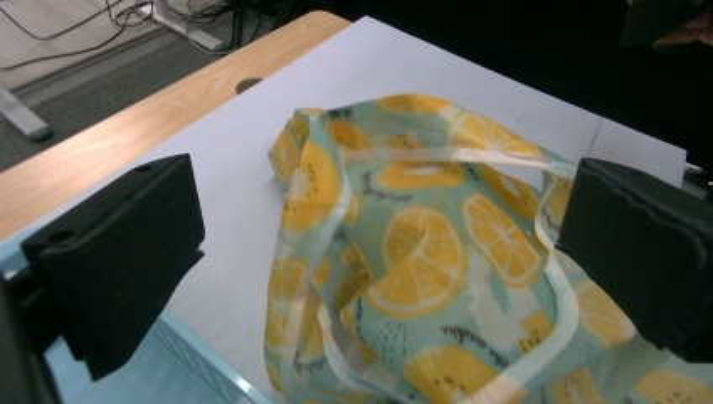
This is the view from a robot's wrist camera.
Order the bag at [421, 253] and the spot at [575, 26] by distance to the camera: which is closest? the bag at [421, 253]
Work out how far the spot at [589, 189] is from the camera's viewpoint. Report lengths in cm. 7.7 cm
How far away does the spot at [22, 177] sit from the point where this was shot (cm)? 36.4 cm
